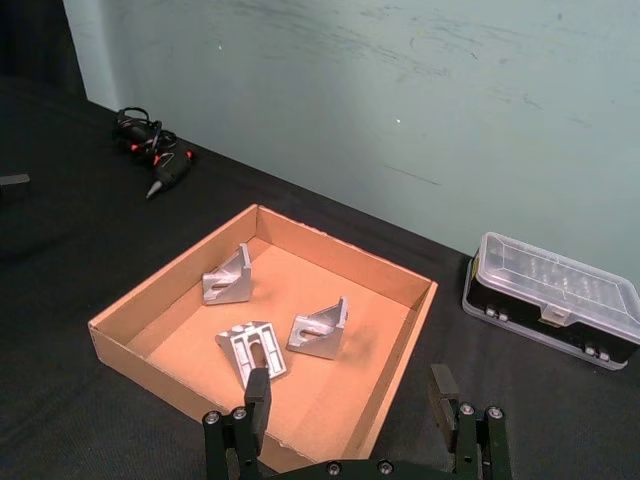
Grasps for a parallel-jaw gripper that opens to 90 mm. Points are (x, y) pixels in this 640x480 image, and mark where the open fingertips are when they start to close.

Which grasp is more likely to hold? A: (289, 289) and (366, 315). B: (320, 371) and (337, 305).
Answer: B

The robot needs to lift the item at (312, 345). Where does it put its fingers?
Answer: [[299, 296], [360, 374]]

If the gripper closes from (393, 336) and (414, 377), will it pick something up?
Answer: No

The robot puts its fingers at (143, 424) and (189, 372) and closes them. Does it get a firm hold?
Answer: Yes

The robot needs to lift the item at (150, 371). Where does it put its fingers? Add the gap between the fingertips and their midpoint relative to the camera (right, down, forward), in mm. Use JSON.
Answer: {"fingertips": [[380, 344], [427, 367]], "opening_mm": 41, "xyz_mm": [70, 95, 326]}

